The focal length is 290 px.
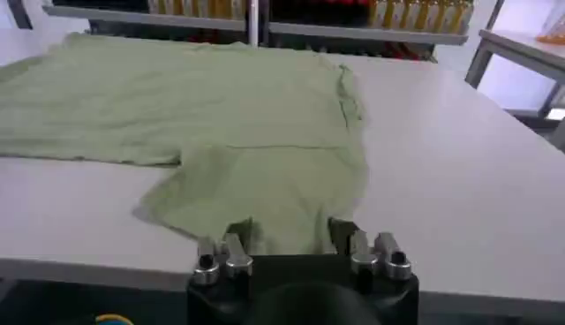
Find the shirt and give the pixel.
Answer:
[194, 97]

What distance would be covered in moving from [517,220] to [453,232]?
0.066 metres

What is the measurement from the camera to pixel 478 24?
1.640m

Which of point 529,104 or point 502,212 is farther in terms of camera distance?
point 529,104

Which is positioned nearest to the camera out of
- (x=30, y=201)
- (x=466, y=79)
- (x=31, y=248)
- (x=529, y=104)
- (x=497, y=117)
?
(x=31, y=248)

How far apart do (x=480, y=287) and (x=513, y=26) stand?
2265 millimetres

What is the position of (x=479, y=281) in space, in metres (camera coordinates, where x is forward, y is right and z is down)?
(0.193, 0.129, 0.075)

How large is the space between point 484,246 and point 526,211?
7.5 centimetres

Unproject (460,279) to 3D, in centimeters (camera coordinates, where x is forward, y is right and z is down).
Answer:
(19.3, 11.6, 7.4)

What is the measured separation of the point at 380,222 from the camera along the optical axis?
0.745ft

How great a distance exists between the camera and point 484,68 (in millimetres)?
1214

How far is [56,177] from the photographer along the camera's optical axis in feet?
0.794

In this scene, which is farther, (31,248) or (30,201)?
(30,201)

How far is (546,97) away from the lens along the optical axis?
2158 millimetres

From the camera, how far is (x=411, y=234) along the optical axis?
0.723 ft

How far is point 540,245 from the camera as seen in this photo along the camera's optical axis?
0.222 m

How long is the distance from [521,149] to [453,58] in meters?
1.716

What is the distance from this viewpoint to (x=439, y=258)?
0.205 m
